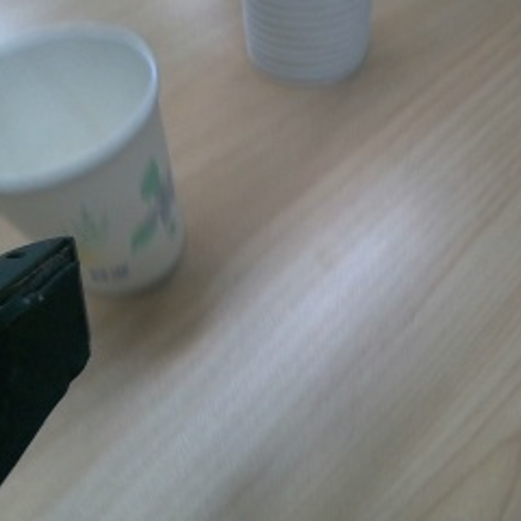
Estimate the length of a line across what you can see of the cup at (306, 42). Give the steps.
Physical size ≈ 6.9 cm
Endpoints: (246, 42), (367, 42)
Size in the image = 367 − 246 = 121 px
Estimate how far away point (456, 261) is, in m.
0.20
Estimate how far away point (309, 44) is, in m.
0.25
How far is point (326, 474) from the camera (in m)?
0.16
